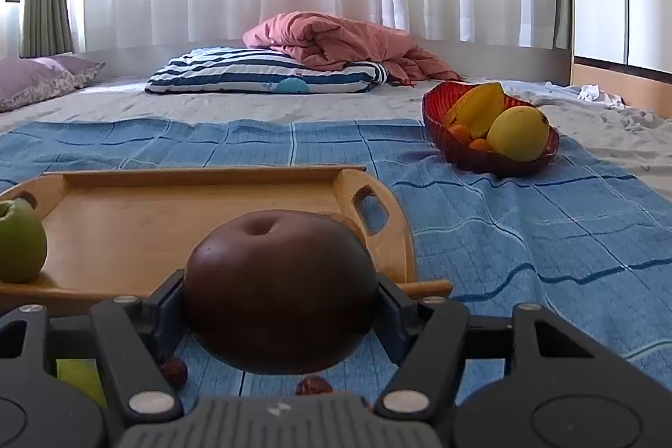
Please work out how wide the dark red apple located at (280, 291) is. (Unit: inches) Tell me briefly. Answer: Best guess: 2 inches.
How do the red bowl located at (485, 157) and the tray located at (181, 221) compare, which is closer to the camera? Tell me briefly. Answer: The tray is nearer.
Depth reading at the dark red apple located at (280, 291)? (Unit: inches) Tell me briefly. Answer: Roughly 4 inches from the viewpoint.
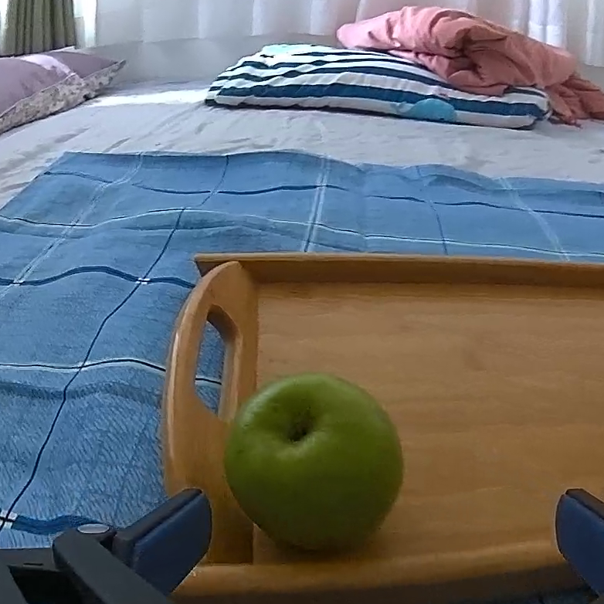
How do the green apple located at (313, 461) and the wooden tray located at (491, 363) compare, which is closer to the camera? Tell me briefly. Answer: The green apple is nearer.
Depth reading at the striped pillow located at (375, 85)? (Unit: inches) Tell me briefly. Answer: Roughly 41 inches from the viewpoint.
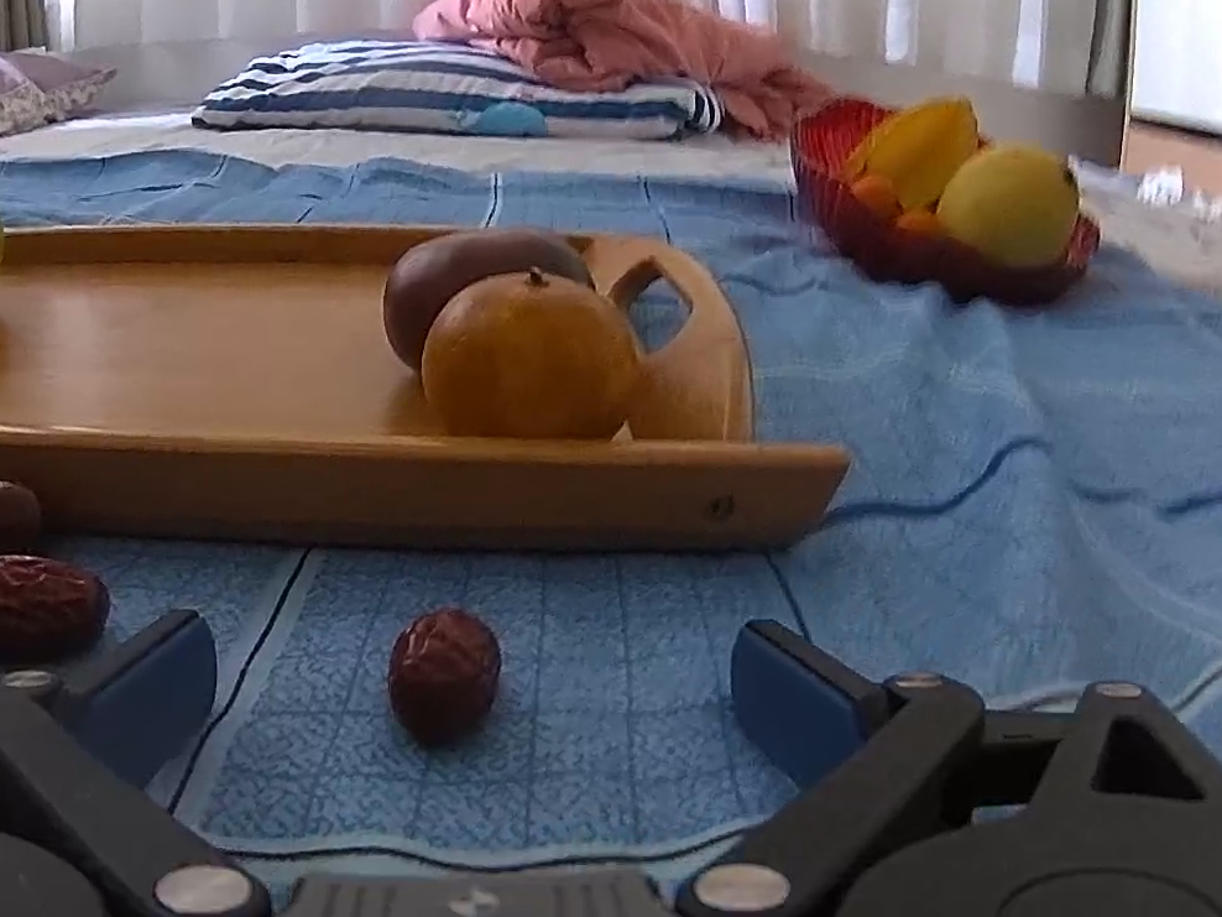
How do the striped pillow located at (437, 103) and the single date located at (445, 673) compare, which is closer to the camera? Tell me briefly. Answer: The single date is nearer.
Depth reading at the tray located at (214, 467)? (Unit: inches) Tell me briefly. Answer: Roughly 8 inches from the viewpoint.
